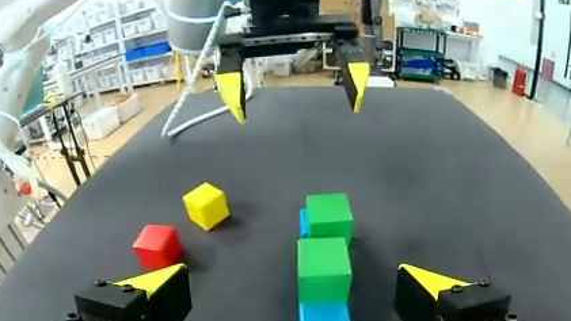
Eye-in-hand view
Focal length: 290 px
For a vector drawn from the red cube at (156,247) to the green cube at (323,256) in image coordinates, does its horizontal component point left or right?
right
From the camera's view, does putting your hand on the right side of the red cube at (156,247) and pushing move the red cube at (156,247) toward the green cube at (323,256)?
no
